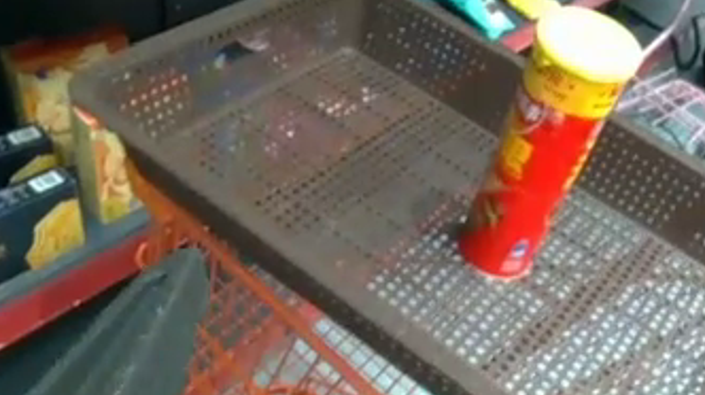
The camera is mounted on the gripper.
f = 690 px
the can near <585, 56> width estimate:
0.060m
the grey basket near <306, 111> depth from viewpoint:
0.640m
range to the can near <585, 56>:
0.424m
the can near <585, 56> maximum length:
0.209m
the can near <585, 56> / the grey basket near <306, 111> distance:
0.300m
